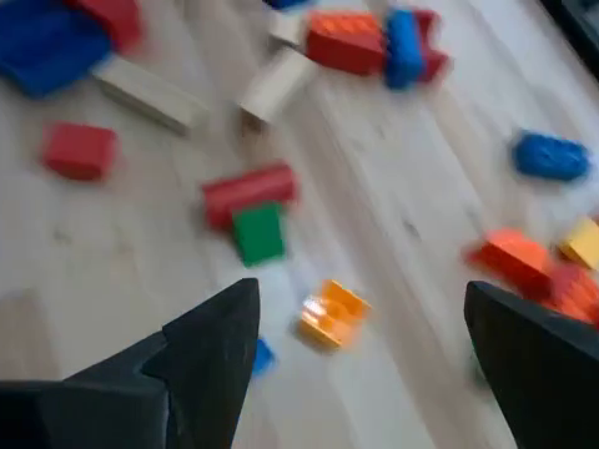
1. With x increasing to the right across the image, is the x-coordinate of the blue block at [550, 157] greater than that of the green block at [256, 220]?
yes
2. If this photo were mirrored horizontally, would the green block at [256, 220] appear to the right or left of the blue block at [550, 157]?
right
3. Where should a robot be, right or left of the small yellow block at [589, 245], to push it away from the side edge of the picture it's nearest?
right
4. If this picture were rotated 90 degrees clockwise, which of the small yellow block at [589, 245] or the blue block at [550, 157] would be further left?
the small yellow block
